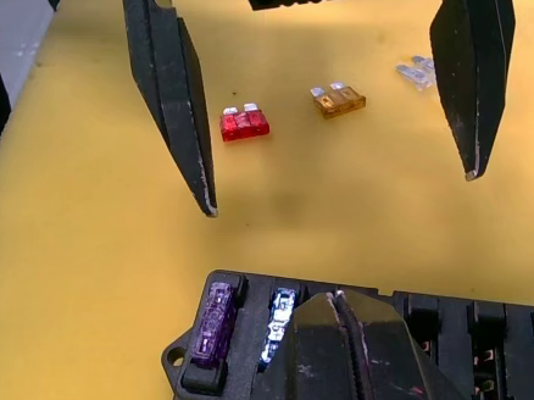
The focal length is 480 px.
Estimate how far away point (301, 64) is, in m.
0.215
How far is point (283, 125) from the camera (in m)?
0.195
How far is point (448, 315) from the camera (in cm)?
12.2
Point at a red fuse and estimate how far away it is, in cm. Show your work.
Location: (238, 125)
Endpoints: (221, 126), (265, 117)
Span in the image = √((265 - 221)² + (126 - 117)²) = 45 px
True span ≈ 1.8 cm
Depth = focal length · true span / span in the image = 480 · 1.8 / 45 = 19.2 cm
